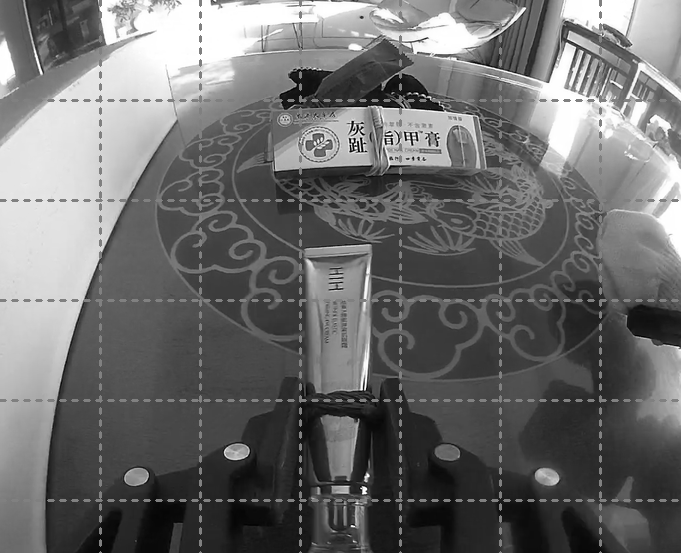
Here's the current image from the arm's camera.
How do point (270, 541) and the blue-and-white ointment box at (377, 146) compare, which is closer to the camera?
Point (270, 541)
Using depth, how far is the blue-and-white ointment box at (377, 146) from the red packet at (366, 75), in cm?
5 cm
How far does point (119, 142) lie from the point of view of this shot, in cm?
18 cm
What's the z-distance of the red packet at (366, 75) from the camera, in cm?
19 cm
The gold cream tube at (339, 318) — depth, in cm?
12 cm
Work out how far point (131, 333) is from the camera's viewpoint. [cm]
14 cm
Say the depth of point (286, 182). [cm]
21 cm
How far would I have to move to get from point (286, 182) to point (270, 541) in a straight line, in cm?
19 cm
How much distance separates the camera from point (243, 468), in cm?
7 cm
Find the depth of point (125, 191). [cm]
19 cm
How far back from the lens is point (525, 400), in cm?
12 cm
